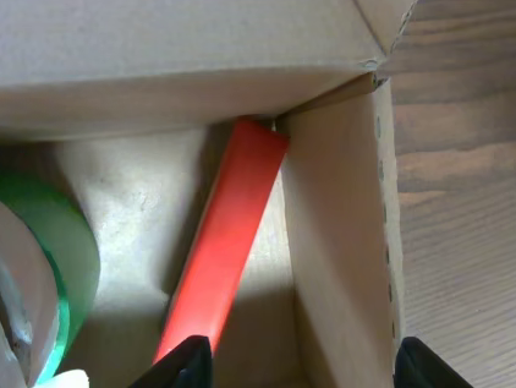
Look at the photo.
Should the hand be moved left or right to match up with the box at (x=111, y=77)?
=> Left.
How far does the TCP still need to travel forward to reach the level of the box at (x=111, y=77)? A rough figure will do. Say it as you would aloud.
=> One centimetre.
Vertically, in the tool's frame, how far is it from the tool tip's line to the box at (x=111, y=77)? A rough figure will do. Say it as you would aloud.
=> Up: six centimetres.
